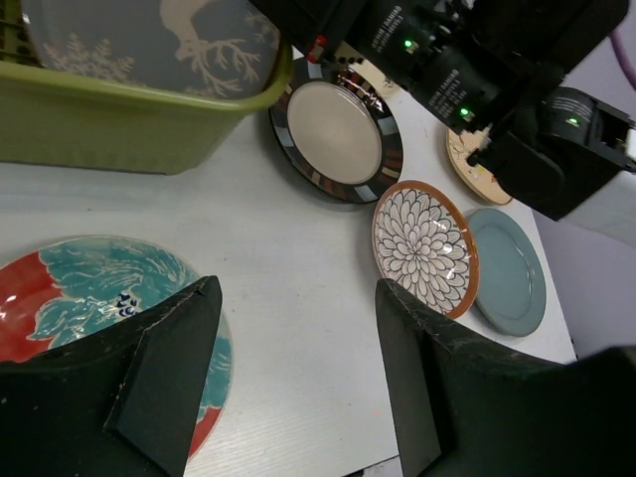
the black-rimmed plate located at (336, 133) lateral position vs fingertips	0.04 m right
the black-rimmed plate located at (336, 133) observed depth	0.55 m
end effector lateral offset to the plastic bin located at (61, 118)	0.17 m left
